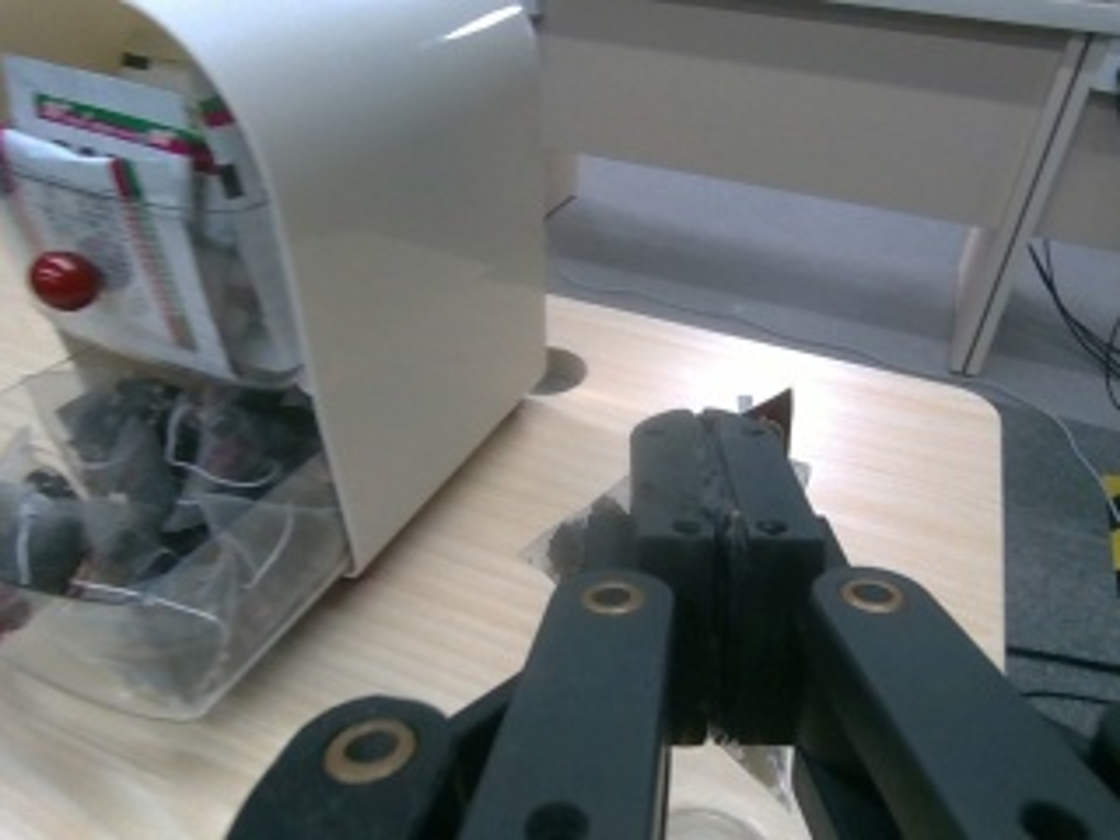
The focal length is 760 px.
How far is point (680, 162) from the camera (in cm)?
159.0
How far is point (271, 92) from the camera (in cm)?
19.6
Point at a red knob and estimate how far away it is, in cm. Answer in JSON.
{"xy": [61, 271], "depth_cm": 21.5}
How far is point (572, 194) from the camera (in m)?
2.318
